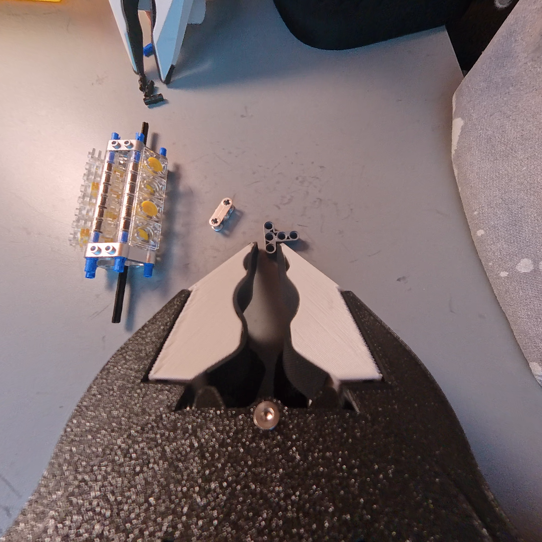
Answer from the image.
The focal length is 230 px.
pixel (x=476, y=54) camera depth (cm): 20.9
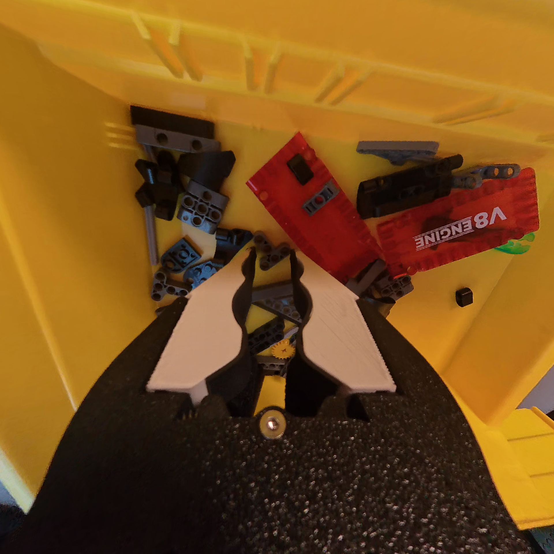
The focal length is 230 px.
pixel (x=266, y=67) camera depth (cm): 6.3
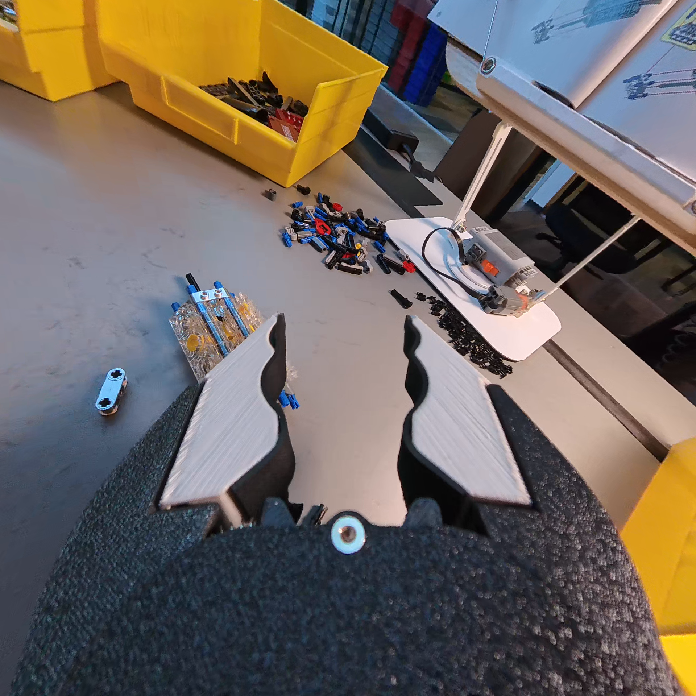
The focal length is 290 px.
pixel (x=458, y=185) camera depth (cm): 224.3
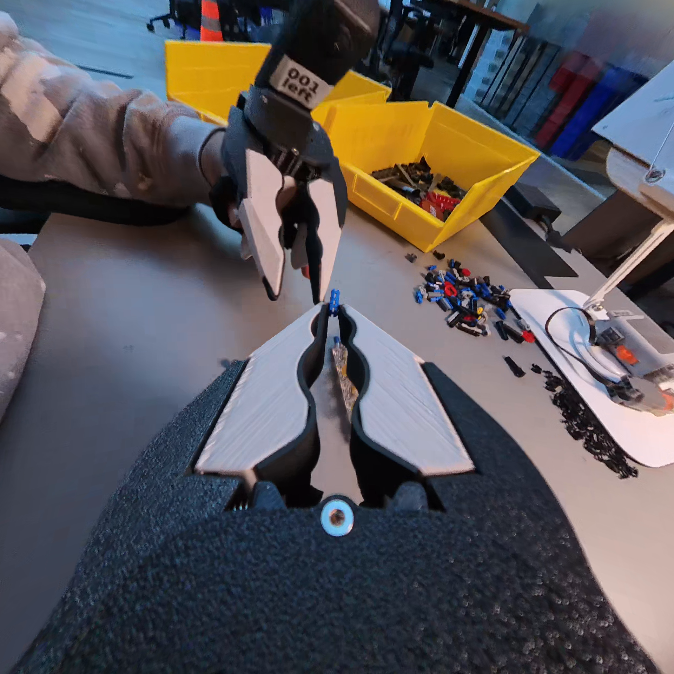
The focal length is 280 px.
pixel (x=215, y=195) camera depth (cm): 23.0
